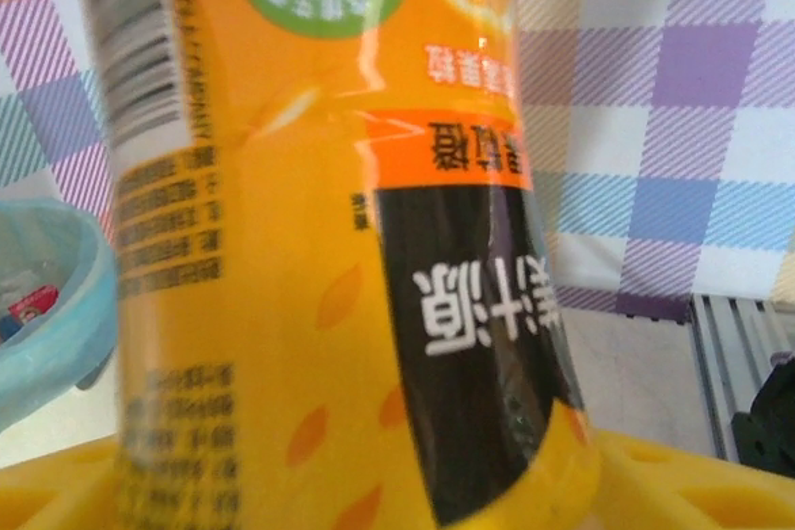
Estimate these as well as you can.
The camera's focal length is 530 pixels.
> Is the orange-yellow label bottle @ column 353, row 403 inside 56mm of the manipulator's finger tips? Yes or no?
yes
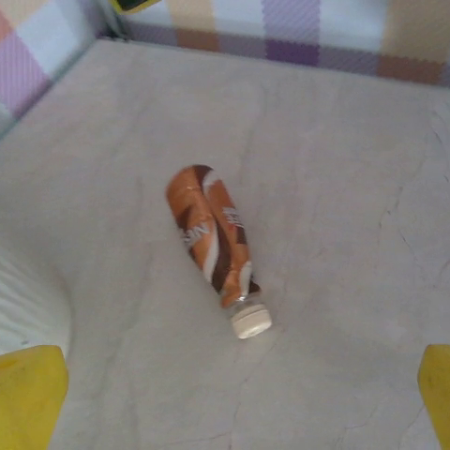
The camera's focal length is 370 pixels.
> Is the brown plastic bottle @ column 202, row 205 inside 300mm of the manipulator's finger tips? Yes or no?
yes
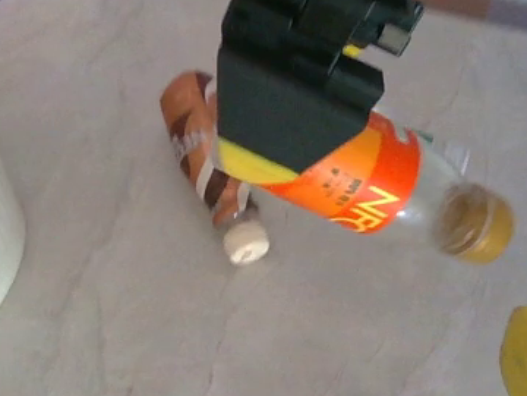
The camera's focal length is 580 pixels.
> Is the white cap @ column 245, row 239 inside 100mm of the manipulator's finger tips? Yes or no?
no
